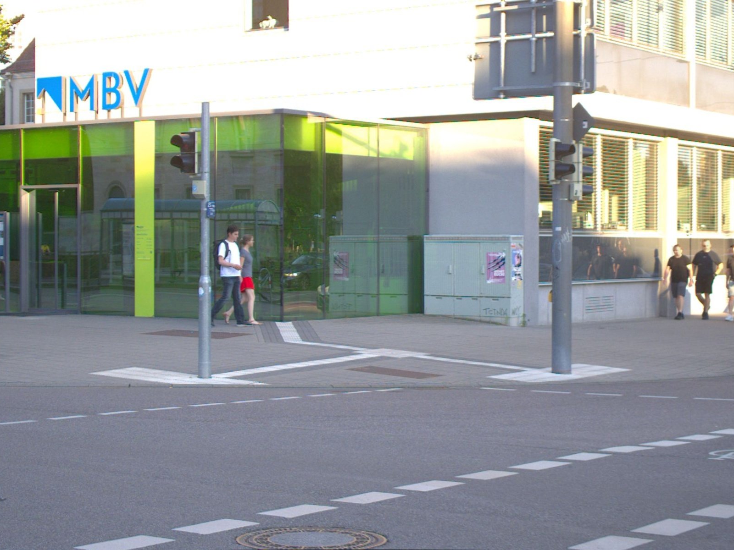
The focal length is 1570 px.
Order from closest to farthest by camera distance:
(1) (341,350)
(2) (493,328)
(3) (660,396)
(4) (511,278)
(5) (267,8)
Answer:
(3) (660,396) → (1) (341,350) → (2) (493,328) → (4) (511,278) → (5) (267,8)

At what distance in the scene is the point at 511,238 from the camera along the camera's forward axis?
1204 inches

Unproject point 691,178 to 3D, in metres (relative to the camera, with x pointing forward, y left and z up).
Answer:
(36.65, -7.55, 2.23)

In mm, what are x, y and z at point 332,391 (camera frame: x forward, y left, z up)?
(19008, 411, -1395)

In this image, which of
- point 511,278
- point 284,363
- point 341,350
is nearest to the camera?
point 284,363

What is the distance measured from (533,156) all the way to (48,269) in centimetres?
1015

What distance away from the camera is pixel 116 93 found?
1454 inches

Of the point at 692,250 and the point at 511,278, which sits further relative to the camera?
the point at 692,250

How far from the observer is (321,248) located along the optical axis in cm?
2889

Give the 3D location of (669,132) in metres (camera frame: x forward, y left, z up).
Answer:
(35.83, -6.87, 3.22)

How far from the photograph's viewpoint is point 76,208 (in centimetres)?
3180

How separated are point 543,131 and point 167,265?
777 centimetres

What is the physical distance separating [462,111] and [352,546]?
23892 millimetres

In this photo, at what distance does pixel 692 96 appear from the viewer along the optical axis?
35384 millimetres

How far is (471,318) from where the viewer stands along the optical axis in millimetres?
30796

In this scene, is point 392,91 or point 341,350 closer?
point 341,350

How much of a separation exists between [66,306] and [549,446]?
20.7 meters

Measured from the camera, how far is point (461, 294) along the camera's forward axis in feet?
103

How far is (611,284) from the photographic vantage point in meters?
33.7

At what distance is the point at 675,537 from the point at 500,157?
2325cm

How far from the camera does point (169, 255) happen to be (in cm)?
2997

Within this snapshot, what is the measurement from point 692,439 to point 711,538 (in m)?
5.15

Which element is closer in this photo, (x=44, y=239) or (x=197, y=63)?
(x=44, y=239)
